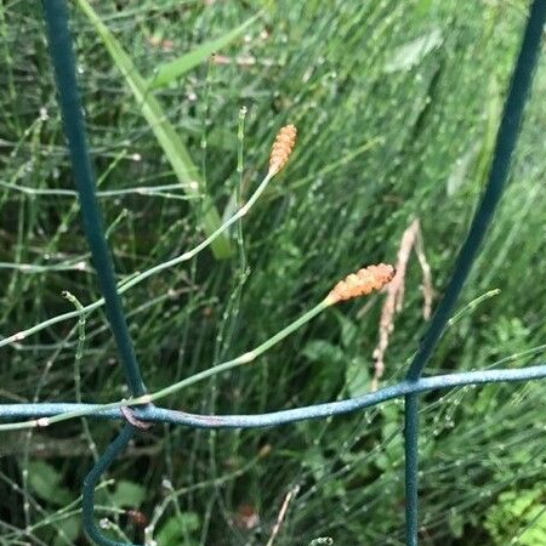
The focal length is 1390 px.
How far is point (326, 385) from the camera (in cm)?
65.8
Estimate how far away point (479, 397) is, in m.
0.639
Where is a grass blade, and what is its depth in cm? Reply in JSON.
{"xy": [158, 123], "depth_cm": 59.4}
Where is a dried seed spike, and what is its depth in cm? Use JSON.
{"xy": [362, 283], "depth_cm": 33.4}
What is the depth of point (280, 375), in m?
0.669
